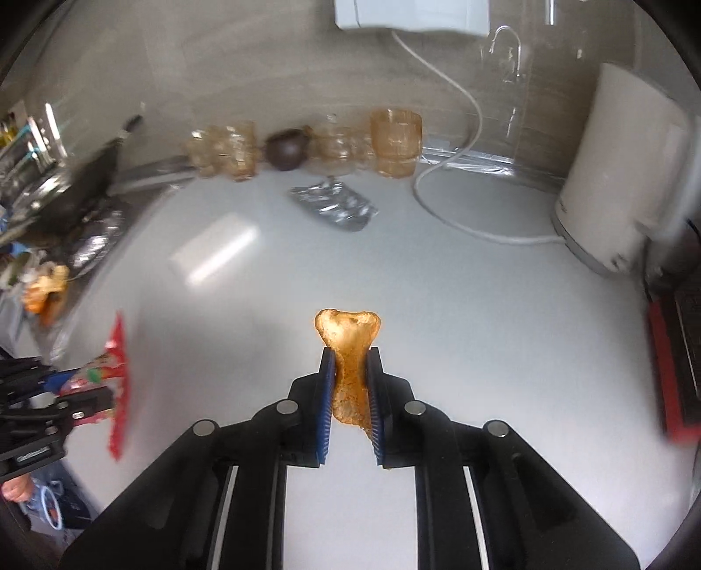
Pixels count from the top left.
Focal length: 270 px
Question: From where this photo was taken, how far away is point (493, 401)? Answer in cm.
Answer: 17.1 centimetres

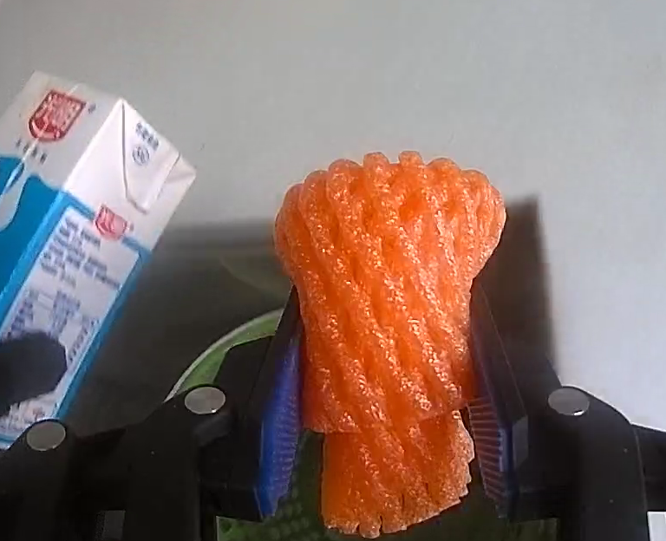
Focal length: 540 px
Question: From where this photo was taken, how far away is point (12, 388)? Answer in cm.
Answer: 11.7 centimetres

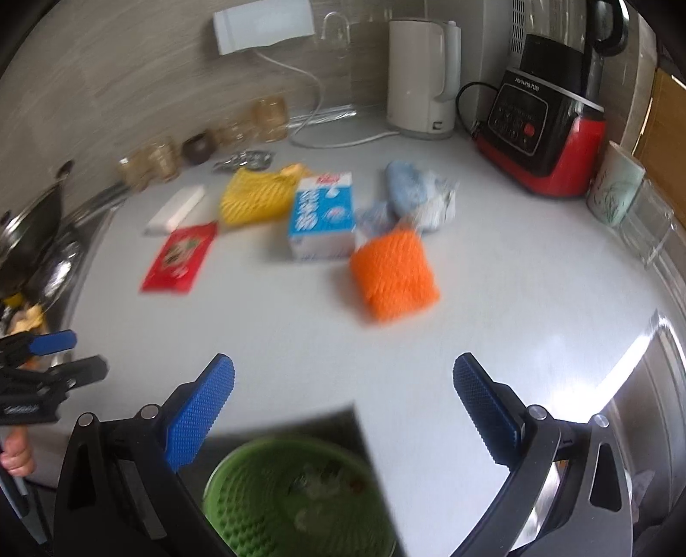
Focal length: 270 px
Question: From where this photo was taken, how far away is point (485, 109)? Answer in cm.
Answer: 41.1 centimetres

